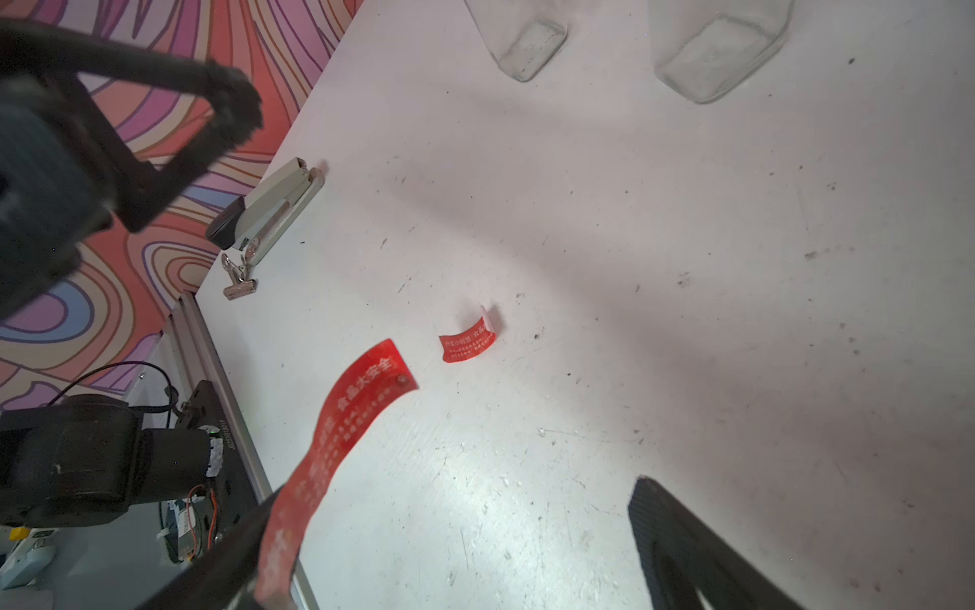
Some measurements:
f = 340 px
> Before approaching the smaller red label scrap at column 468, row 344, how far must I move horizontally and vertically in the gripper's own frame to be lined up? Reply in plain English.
The sideways and vertical offset from the gripper's axis to the smaller red label scrap at column 468, row 344 is 0.004 meters left and 0.048 meters down.
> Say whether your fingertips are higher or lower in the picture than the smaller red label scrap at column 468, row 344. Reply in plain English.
In the picture, the fingertips appear lower than the smaller red label scrap at column 468, row 344.
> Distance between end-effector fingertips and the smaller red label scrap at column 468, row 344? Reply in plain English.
The gap from the gripper tips to the smaller red label scrap at column 468, row 344 is around 0.155 meters.
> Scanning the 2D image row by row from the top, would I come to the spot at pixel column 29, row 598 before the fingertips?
No.
